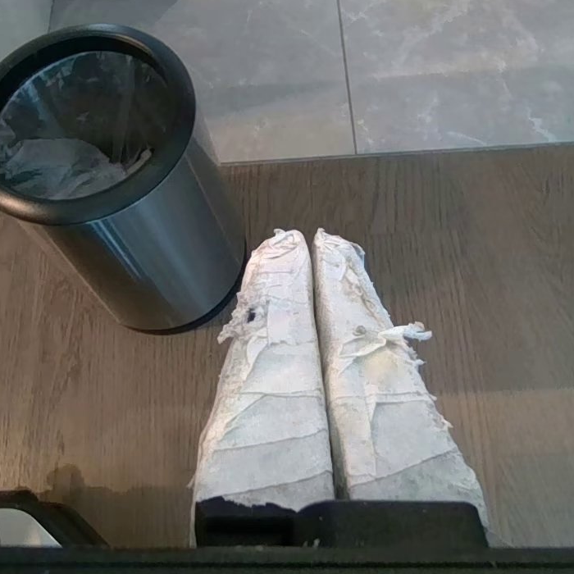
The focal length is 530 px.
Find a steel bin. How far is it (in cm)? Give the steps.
Location: (145, 247)
Endpoints: (53, 248), (195, 94)
Size in pixels = √((195 - 53)² + (248 - 94)²) = 209 px
Actual size ≈ 18.5 cm
Depth = focal length · actual size / size in pixels = 530 · 18.5 / 209 = 46.9 cm
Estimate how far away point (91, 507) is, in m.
0.661
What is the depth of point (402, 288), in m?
0.732
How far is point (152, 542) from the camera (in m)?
0.646
